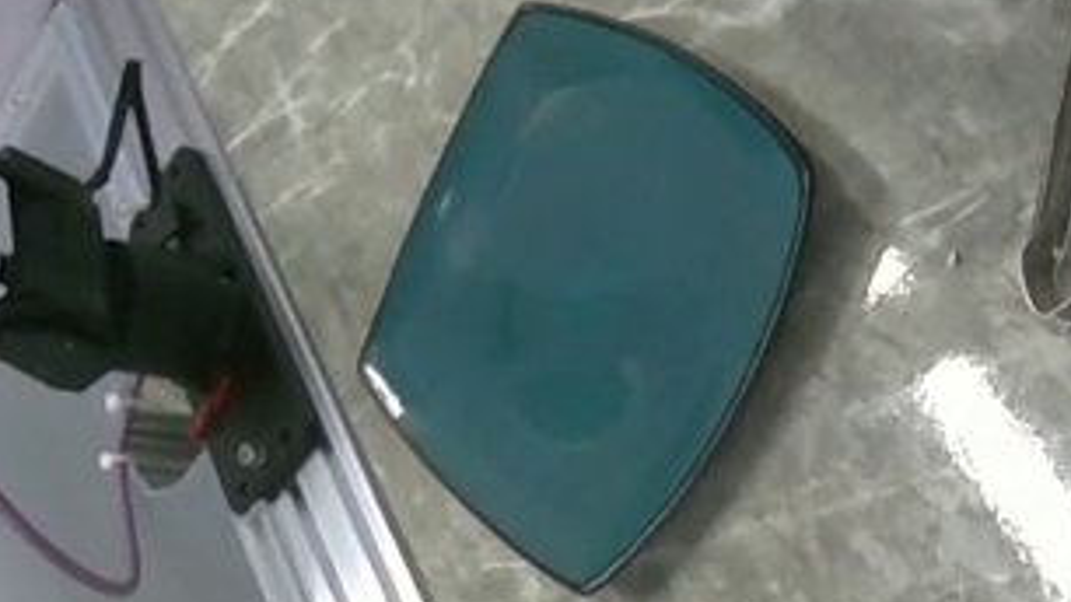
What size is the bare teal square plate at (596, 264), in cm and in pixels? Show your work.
True size: about 18.5 cm
Edge pixels: (473, 513), (698, 62)
Size in pixels = sqrt((698 - 473)^2 + (513 - 62)^2) = 504 px
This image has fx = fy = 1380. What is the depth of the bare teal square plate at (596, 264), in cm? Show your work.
Depth = focal length * true size / size in pixels = 1380 * 18.5 / 504 = 50.7 cm
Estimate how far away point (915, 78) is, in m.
0.439
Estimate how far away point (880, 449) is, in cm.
44.0
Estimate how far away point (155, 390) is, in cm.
70.5
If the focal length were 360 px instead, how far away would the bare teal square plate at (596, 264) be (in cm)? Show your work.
Depth = focal length * true size / size in pixels = 360 * 18.5 / 504 = 13.2 cm
